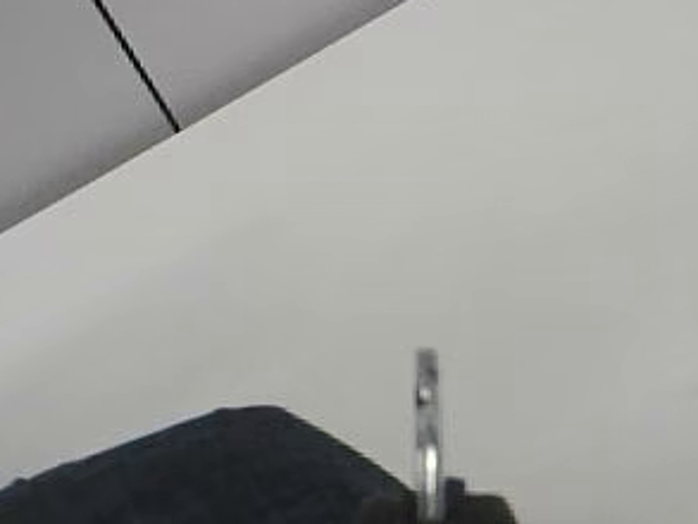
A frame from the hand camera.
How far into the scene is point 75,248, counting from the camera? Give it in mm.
About 767 mm.
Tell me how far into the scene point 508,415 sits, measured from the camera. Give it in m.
I'd estimate 0.467 m.
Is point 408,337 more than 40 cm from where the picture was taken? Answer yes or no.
yes
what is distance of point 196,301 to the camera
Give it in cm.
Looks like 64.9 cm.
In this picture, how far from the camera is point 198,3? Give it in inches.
31.2 in, roughly.
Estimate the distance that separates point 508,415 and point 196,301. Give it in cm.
Best guess: 23.7 cm.
